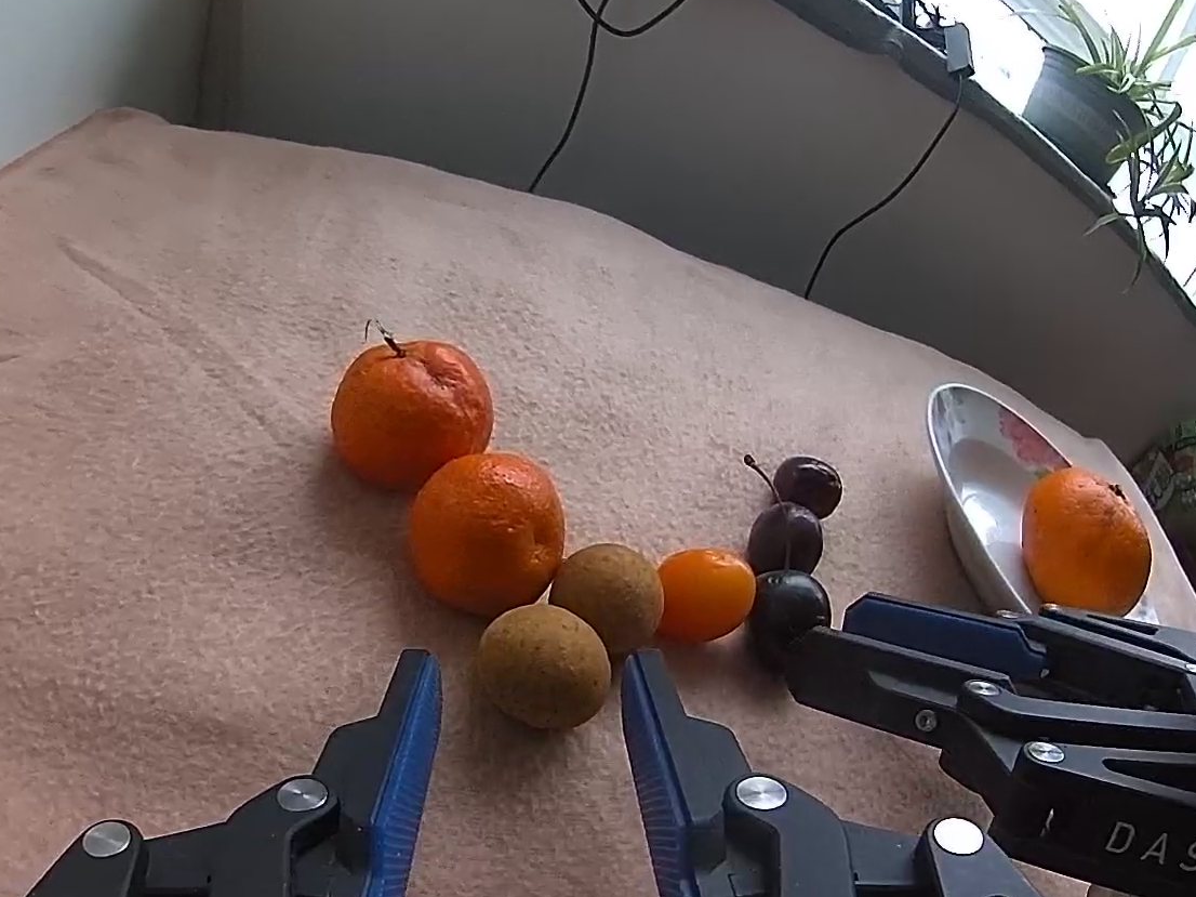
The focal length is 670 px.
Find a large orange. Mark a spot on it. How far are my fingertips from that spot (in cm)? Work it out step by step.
Where the fingertips would meet: pixel (530, 671), depth ≈ 13.1 cm
Large orange: pixel (410, 410), depth ≈ 15.3 cm
Ahead = object depth − fingertip depth = 15.3 − 13.1 = 2.2 cm
Right of the fingertips ≈ -2.8 cm
Down from the fingertips ≈ -5.5 cm
Total distance = √(ahead² + right² + down²) = √(2.2² + (-2.8)² + (-5.5)²) = 6.6 cm
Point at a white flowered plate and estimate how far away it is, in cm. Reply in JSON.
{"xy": [992, 454], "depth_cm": 27.9}
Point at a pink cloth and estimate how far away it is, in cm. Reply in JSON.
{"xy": [49, 562], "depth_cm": 12.1}
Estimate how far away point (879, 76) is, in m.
0.368
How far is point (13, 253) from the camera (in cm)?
17.8
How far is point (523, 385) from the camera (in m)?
0.216
